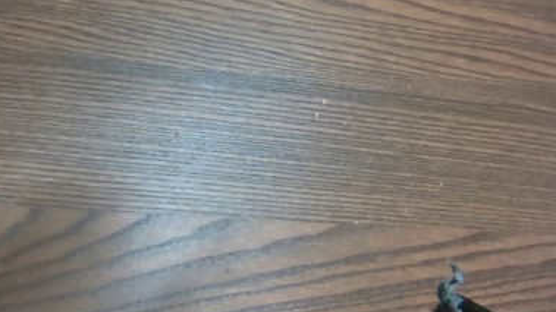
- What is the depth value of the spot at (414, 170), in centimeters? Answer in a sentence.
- The camera sees the spot at (414, 170) at a depth of 33.4 centimetres.
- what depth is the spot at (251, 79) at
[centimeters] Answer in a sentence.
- The z-distance from the camera to the spot at (251, 79) is 30.3 centimetres.
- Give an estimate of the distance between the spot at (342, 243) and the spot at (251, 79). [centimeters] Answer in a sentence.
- A straight line from the spot at (342, 243) to the spot at (251, 79) would be 11.8 centimetres long.
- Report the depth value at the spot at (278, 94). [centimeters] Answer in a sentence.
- The spot at (278, 94) is at a depth of 30.8 centimetres.
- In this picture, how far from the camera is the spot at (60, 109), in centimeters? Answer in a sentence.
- Along the camera's viewing axis, the spot at (60, 109) is 26.1 centimetres out.
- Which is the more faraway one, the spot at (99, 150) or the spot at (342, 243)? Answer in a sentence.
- Comparing the spot at (99, 150) with the spot at (342, 243), the object at greater depth is the spot at (342, 243).
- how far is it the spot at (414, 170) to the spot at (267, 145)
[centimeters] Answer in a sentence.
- A straight line from the spot at (414, 170) to the spot at (267, 145) would be 10.3 centimetres long.
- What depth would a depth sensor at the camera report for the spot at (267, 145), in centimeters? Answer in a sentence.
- The range from the camera to the spot at (267, 145) is 30.1 centimetres.
